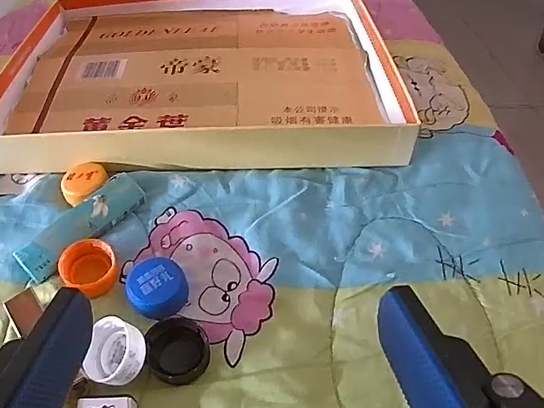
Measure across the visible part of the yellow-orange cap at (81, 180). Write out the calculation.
Actual span ≈ 3.1 cm
Edges: (61, 195), (103, 166)
Apparent span = √((103 − 61)² + (195 − 166)²) = 51 px
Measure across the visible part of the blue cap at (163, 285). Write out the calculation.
Actual span ≈ 3.0 cm
Edges: (126, 297), (186, 279)
Apparent span = √((186 − 126)² + (297 − 279)²) = 63 px
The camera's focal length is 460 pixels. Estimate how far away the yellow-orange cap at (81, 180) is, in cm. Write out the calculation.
Distance = focal length × actual span / apparent span = 460 × 3.1 / 51 = 28.0 cm
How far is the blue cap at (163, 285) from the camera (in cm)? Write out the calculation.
Distance = focal length × actual span / apparent span = 460 × 3.0 / 63 = 21.9 cm
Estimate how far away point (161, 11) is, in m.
0.45
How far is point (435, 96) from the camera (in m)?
0.33
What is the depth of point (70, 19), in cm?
44.5
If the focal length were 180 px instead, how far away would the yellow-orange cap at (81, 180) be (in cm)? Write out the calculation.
Distance = focal length × actual span / apparent span = 180 × 3.1 / 51 = 10.9 cm
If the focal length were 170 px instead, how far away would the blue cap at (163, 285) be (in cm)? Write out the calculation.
Distance = focal length × actual span / apparent span = 170 × 3.0 / 63 = 8.1 cm
